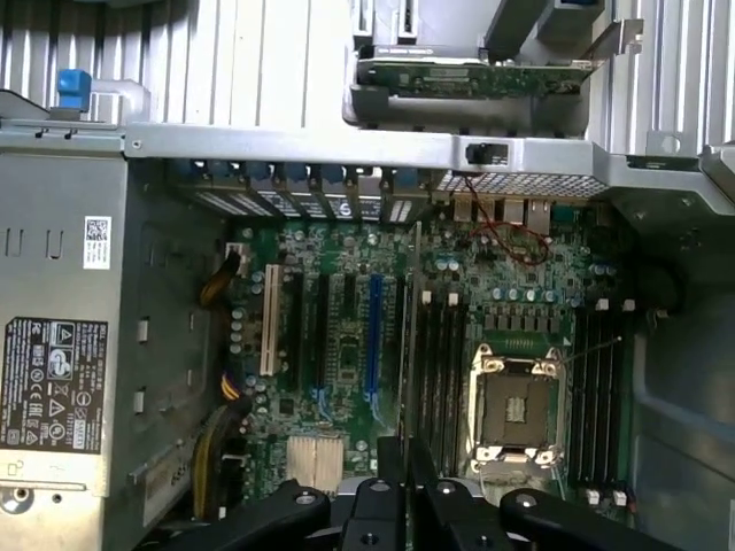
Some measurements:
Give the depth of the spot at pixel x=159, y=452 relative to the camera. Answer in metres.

0.268m

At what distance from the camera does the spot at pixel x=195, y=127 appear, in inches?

8.4in

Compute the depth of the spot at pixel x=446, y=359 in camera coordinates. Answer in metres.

0.359m

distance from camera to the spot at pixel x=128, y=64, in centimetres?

38.9cm

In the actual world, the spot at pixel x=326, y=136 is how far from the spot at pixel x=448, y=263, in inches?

7.1in

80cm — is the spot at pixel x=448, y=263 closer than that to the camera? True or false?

true

